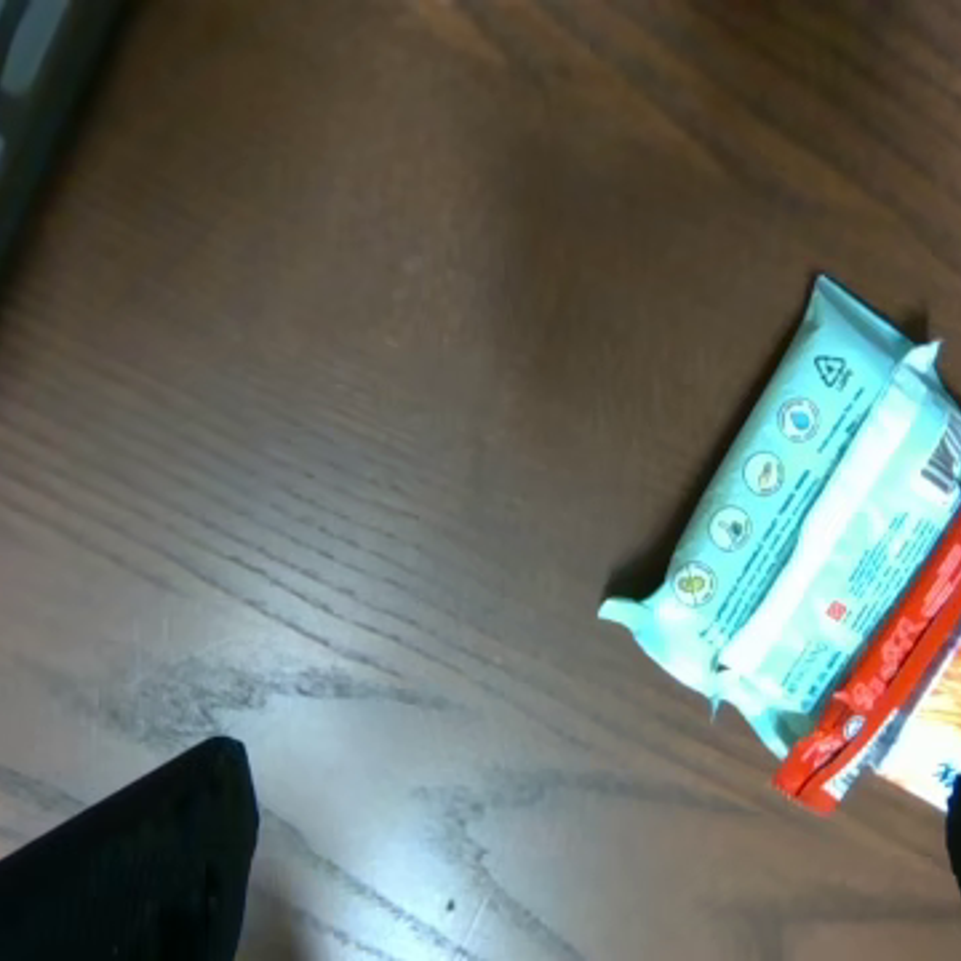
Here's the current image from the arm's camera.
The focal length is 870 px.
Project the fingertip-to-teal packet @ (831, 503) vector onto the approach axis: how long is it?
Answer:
15.4 cm
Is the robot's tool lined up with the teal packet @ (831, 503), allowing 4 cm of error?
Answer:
No
